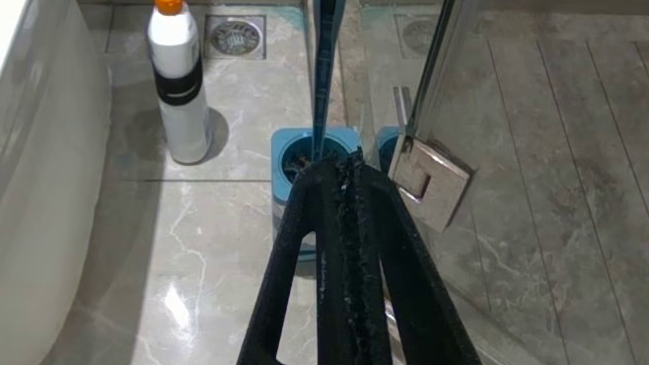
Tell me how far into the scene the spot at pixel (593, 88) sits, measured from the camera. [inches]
15.0 inches
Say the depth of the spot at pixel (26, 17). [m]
0.451 meters
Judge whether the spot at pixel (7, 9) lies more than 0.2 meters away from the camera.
yes
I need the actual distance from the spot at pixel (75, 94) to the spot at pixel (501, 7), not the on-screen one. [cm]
52.1 centimeters
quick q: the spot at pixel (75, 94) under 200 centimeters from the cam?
yes
